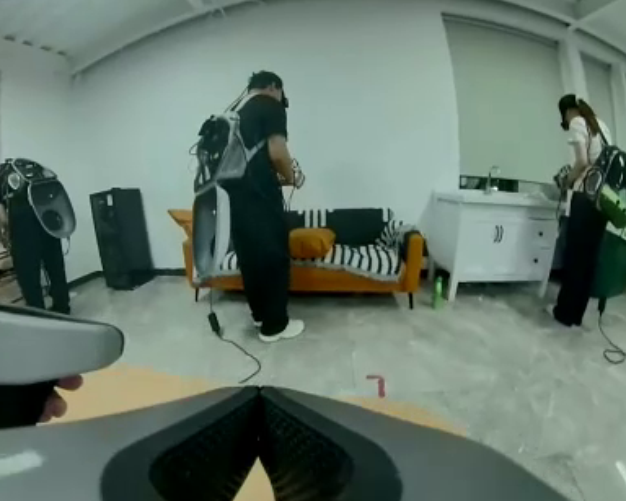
the spot at [369, 124] distance from lens (m):
1.97
the spot at [142, 214] z distance from camera (m):
2.20
farther from viewpoint the spot at [204, 320] vs the spot at [124, 288]:
spot at [124, 288]
